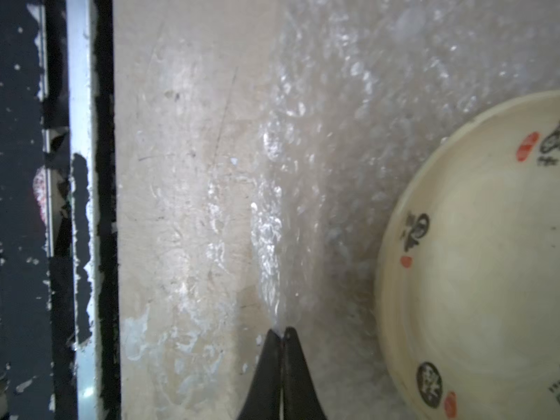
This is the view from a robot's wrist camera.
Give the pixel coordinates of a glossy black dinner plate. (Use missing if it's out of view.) missing
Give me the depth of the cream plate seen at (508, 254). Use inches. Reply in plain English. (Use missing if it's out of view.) Roughly 4.6 in.
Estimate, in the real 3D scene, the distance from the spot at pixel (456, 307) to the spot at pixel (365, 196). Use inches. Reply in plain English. Straight line: 2.8 in.
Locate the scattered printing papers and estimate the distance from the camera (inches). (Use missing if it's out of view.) missing
